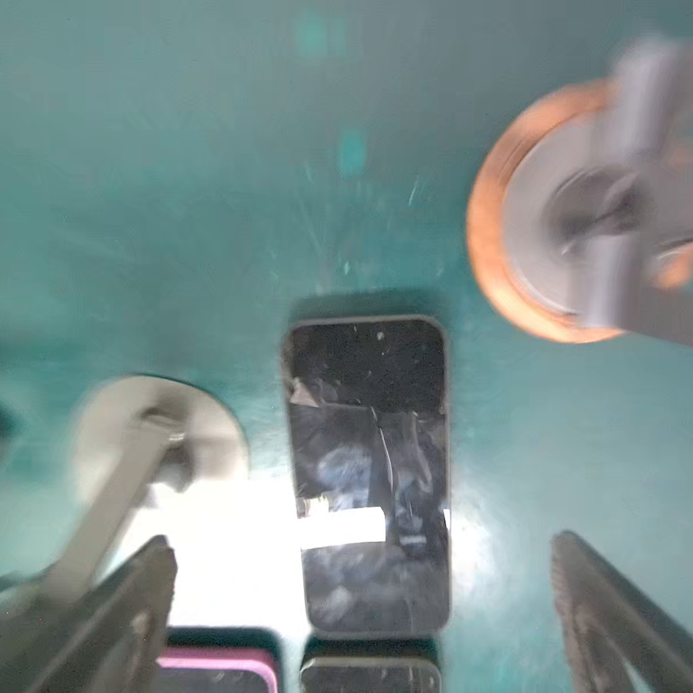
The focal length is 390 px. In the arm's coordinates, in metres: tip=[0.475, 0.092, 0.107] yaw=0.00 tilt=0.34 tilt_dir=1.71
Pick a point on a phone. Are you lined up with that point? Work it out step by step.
Phone: at (365, 369)
Going straight down, the gripper lands at: (365, 424)
Offset right in the image ≈ 0.001 m
Offset up in the image ≈ 0.025 m
Image right, in the arm's axes = (cos(yaw), sin(yaw)) = (cos(0.00), sin(0.00)) = (1.000, 0.000)
Image up, in the arm's axes = (-sin(yaw), cos(yaw)) = (0.000, 1.000)
Move = offset right × image right + offset up × image up = 0.001 × (1.000, 0.000) + 0.025 × (0.000, 1.000) = (0.001, 0.025) m
Target = tip + move = (0.475, 0.092) + (0.001, 0.025) = (0.476, 0.117) m
Length of the move = √(0.001² + 0.025²) = 0.025 m
Lined up (within 0.02 m)? 0.025 ≥ 0.02, so no
